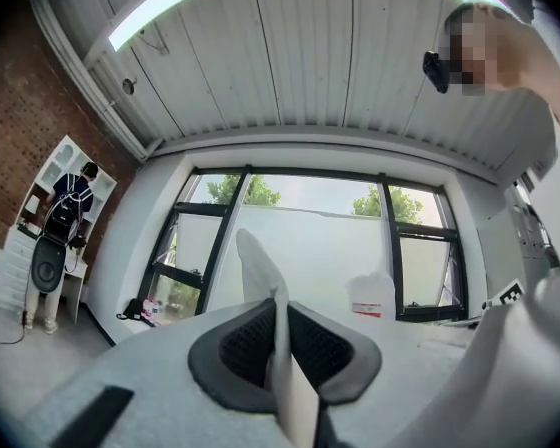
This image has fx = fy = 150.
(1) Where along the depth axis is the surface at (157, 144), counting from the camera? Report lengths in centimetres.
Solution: 200.2 centimetres
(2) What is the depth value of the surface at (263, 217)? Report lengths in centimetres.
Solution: 165.4 centimetres
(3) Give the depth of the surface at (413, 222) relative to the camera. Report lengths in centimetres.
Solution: 139.8 centimetres
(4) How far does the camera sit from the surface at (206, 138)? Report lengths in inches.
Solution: 71.4 inches
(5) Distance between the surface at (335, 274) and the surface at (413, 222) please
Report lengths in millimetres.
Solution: 1140 millimetres
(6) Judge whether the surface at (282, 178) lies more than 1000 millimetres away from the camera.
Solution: yes
